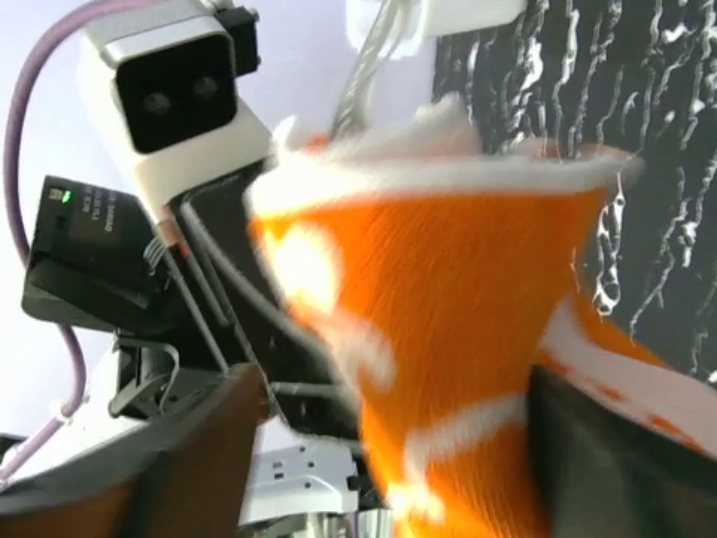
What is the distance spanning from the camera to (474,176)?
0.10 metres

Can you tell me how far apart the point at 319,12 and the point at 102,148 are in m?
0.29

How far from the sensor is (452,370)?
11.4cm

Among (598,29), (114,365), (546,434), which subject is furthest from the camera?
(598,29)

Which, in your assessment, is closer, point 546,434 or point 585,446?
point 585,446

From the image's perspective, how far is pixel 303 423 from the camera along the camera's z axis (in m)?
0.21

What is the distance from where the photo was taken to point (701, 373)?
1.051ft

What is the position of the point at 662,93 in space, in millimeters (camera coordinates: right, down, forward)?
(186, -108, 349)

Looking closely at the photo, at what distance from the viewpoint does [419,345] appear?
11.2 centimetres

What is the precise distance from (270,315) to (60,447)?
26.8 centimetres

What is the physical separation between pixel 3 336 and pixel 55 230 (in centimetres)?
57.8

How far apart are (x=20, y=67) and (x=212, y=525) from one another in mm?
692

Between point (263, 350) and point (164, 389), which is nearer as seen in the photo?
point (263, 350)

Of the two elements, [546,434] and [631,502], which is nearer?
[631,502]

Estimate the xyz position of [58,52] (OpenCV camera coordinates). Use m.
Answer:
(-0.319, -0.230, 0.655)

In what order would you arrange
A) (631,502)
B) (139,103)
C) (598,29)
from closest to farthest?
(631,502) → (139,103) → (598,29)

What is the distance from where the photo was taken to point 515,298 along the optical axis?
0.371 ft

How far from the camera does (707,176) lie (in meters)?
0.32

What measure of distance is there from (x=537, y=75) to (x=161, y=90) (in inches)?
14.79

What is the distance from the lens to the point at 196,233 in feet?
0.65

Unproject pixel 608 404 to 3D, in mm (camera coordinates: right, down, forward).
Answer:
(51, 28, 115)

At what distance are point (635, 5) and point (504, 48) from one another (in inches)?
7.04

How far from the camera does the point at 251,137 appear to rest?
0.23 metres
